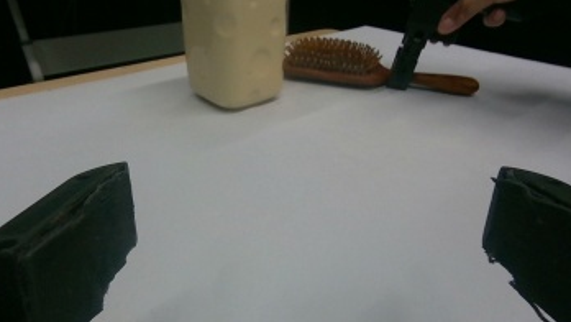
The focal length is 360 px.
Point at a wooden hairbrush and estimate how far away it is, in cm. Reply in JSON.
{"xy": [335, 61], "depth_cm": 41.6}
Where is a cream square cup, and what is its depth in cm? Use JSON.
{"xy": [233, 9], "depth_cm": 30.3}
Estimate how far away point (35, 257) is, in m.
0.055
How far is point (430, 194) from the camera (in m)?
0.249
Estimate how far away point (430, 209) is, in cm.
23.5
